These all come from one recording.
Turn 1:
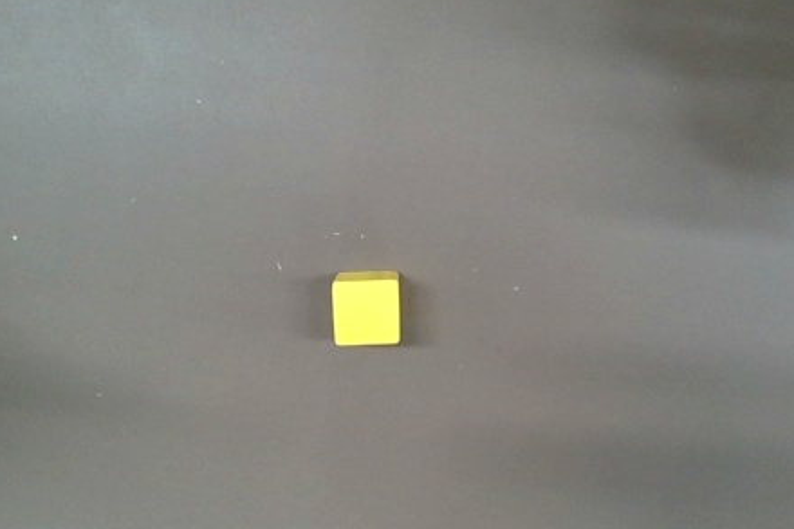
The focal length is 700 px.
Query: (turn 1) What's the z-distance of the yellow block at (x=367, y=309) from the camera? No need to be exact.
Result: 518 millimetres
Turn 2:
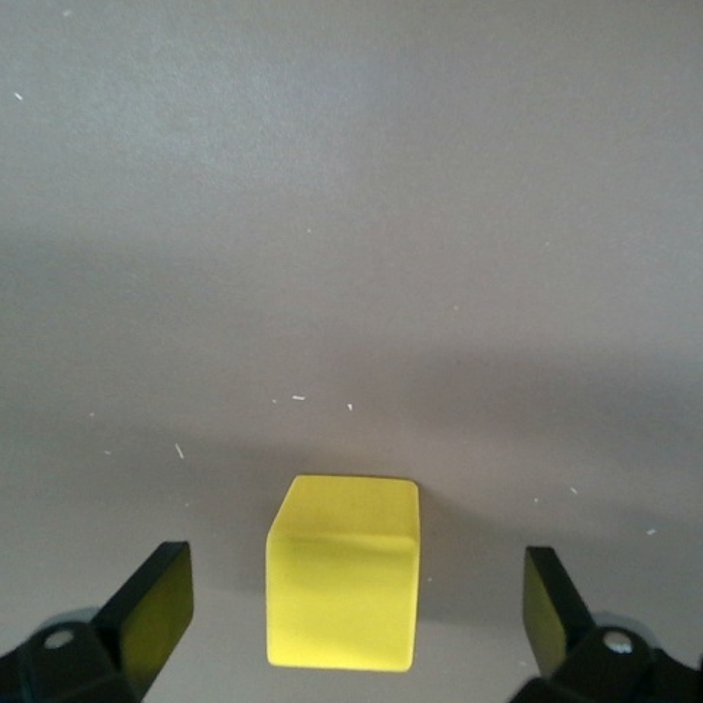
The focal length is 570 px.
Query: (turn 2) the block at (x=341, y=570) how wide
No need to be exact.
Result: 45 millimetres
